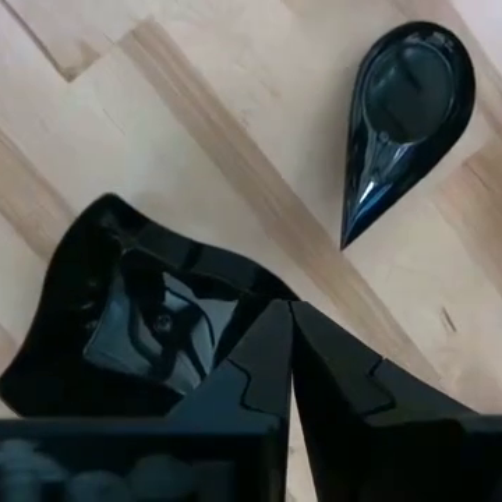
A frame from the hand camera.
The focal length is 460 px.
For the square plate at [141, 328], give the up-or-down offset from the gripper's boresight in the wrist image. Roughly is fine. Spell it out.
Down: thirty-eight millimetres

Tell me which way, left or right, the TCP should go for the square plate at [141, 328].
Left

